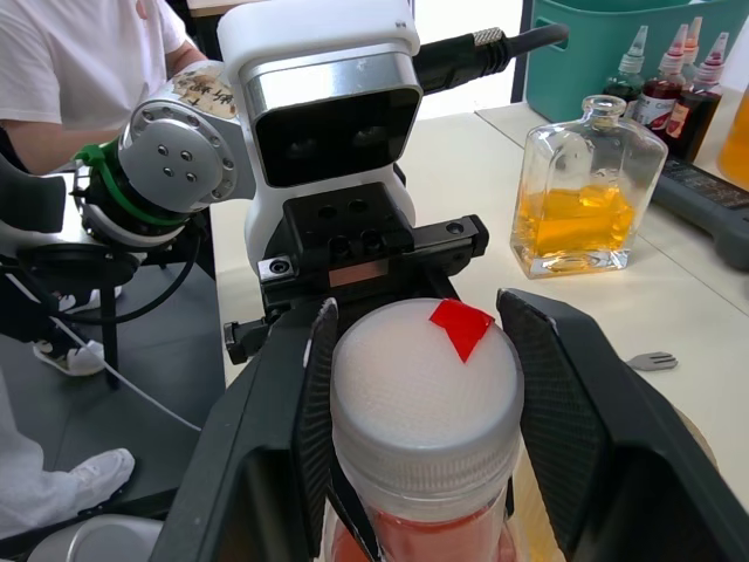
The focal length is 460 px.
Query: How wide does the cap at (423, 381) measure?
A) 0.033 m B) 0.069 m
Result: A
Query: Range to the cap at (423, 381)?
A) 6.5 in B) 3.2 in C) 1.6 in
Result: B
